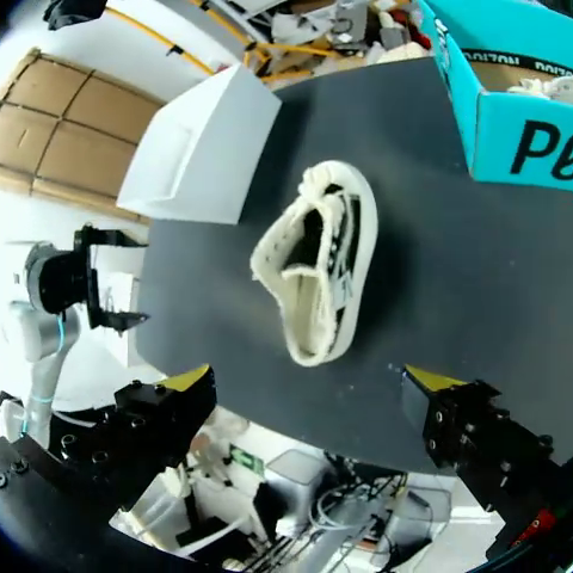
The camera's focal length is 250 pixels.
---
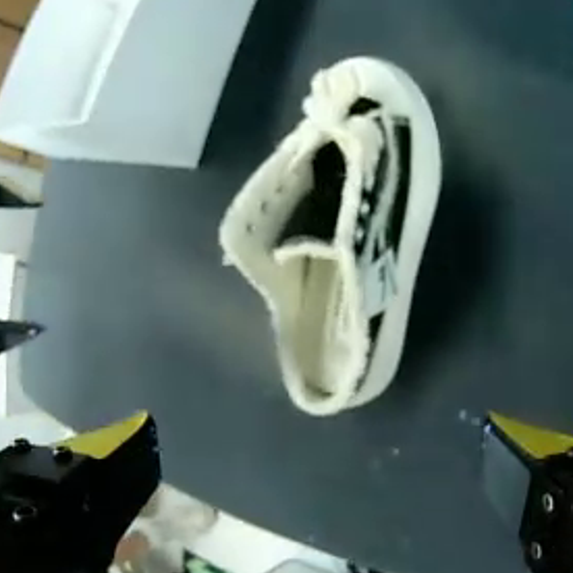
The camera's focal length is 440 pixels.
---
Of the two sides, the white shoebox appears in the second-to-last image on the left.
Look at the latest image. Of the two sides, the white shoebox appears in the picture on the left.
